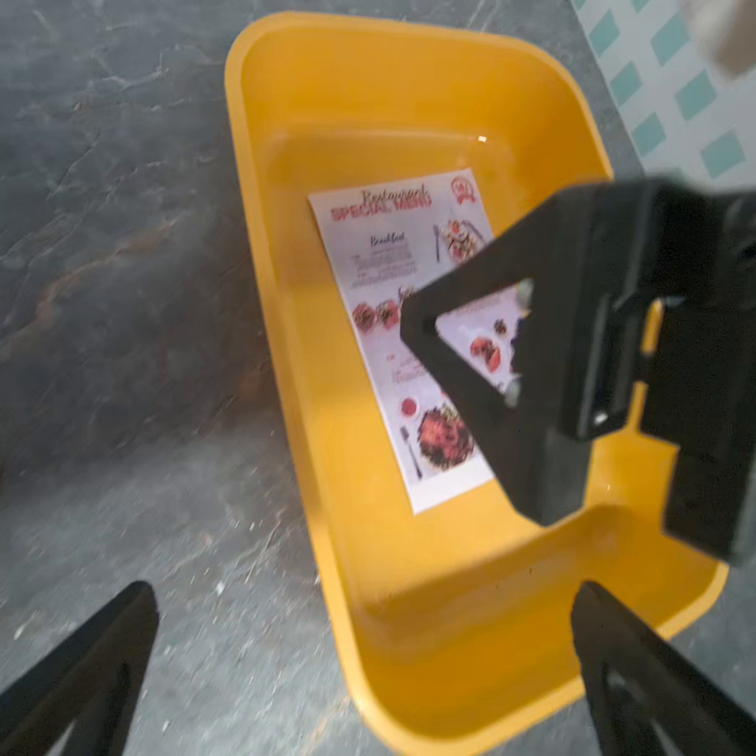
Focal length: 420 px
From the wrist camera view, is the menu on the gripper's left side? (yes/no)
No.
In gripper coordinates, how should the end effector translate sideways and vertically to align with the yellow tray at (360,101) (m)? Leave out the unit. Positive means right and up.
0.001, 0.109
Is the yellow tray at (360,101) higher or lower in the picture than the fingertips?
Higher.
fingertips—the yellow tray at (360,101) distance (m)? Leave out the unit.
0.291
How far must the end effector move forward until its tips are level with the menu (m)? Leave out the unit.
0.252
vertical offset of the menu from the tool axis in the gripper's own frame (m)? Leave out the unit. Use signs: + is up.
0.031
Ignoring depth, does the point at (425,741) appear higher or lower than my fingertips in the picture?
Lower.
